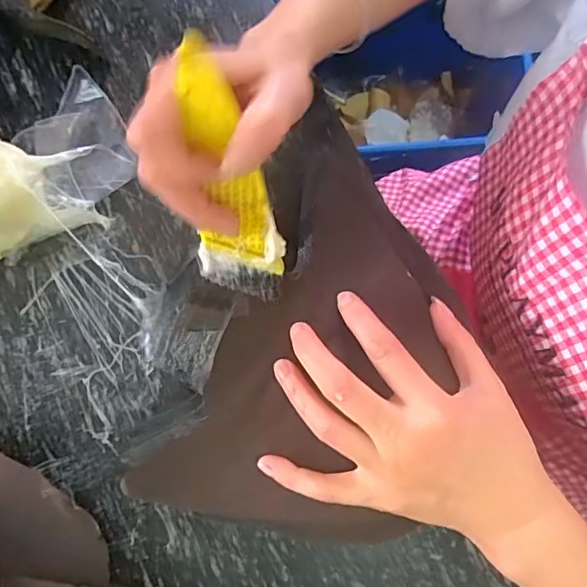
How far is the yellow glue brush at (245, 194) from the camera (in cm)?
24.8
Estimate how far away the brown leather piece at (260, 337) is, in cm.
28.7
